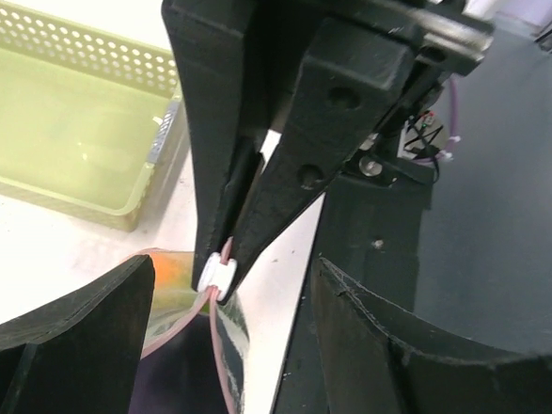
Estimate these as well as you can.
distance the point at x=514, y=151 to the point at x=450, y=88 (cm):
13
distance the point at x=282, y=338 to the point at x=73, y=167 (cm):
32
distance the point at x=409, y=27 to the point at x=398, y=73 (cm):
1
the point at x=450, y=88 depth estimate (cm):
63
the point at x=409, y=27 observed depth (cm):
9
